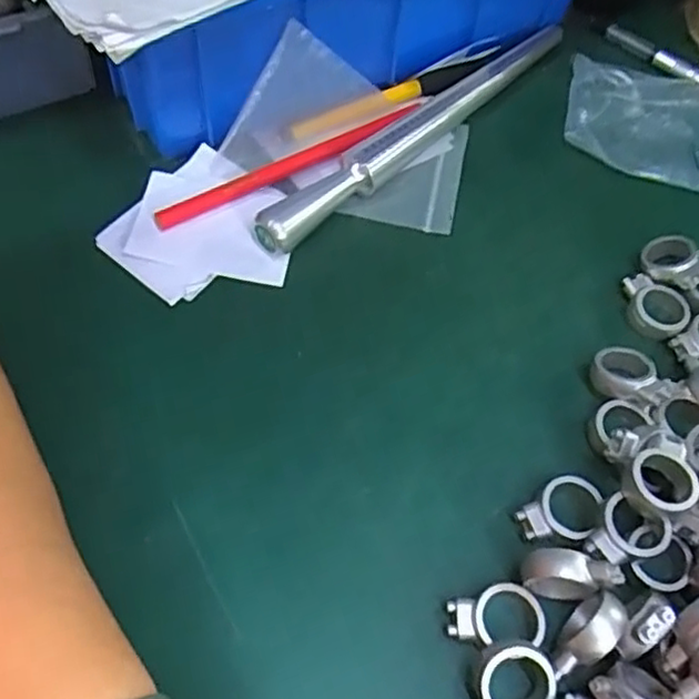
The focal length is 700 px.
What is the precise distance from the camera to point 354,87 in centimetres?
36.8

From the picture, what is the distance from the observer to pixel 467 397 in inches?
12.07

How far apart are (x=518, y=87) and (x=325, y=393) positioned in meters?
0.220

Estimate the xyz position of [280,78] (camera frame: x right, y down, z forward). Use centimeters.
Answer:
(-3.3, -13.0, 33.7)

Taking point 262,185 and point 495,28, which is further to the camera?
point 495,28

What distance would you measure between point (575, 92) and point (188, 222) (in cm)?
22.3

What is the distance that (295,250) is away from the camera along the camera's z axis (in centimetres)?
33.0

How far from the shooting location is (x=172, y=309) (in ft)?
1.040

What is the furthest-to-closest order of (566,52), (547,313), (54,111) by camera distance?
1. (566,52)
2. (54,111)
3. (547,313)

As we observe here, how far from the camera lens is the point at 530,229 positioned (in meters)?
0.350

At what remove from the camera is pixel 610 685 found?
9.02 inches

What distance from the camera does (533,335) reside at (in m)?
0.324

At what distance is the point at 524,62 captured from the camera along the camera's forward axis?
400 millimetres

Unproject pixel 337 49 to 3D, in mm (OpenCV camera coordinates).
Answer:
(-6, -148, 346)

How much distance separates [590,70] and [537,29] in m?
0.042

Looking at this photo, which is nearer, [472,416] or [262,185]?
[472,416]

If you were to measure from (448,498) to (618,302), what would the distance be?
0.435ft

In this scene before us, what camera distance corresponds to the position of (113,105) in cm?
36.8

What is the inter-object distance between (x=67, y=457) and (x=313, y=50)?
8.56 inches

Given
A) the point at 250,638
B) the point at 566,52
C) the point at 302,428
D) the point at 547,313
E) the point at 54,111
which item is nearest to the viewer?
the point at 250,638

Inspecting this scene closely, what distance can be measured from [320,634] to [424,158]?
9.36 inches

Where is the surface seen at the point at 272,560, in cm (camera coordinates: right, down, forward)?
(-2.9, 7.9, 26.3)

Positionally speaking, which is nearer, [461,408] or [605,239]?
[461,408]
